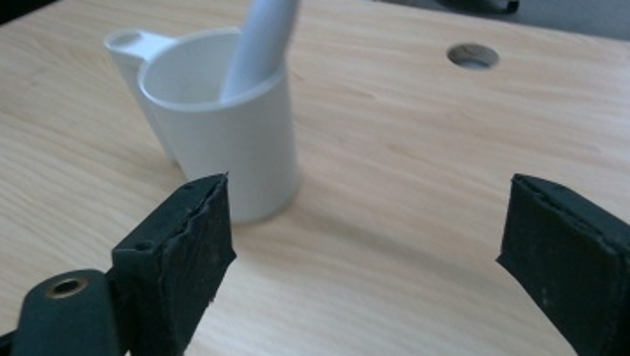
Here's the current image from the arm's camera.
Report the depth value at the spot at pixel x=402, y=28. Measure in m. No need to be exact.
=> 0.41 m
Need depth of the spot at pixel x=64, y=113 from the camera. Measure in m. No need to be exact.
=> 0.35 m
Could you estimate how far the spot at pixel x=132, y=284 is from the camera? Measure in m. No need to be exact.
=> 0.07 m
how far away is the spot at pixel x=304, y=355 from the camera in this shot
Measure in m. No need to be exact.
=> 0.19 m
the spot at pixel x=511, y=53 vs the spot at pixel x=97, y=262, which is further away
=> the spot at pixel x=511, y=53
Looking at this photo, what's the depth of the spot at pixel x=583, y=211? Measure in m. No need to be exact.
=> 0.07 m
